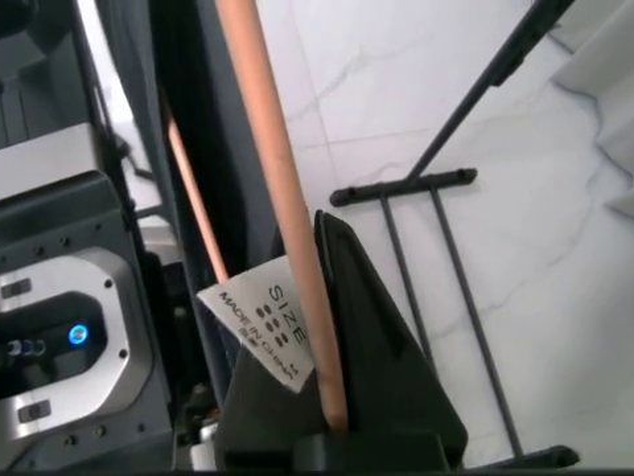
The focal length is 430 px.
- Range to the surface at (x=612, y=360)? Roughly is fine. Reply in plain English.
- The estimated depth of the surface at (x=612, y=360) from the camera is 44 in.
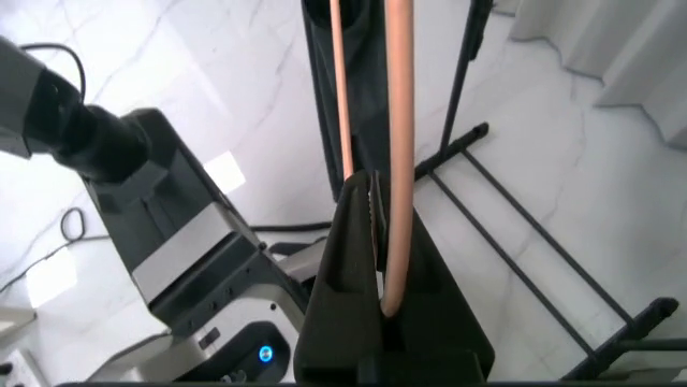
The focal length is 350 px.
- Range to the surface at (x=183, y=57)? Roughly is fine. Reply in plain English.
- The estimated depth of the surface at (x=183, y=57) from the camera is 60 in.
